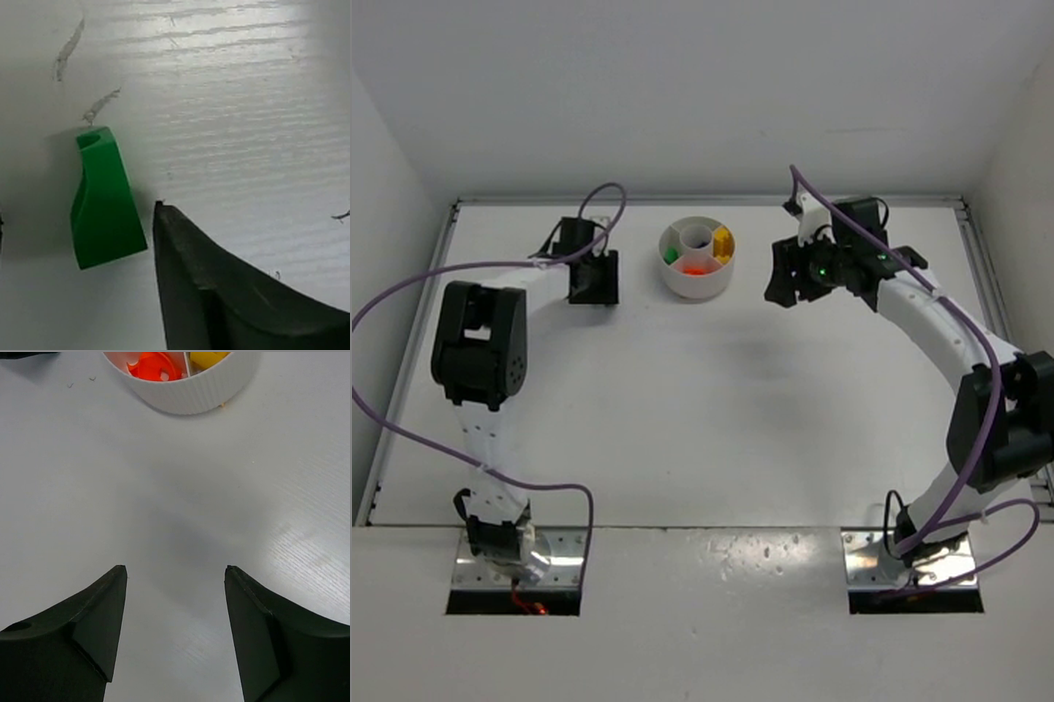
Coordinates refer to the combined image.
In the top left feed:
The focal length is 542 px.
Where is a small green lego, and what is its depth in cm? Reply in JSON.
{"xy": [105, 204], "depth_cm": 13.9}
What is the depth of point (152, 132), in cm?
15.1
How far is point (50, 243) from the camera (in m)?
0.16
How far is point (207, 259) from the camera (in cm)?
9.9
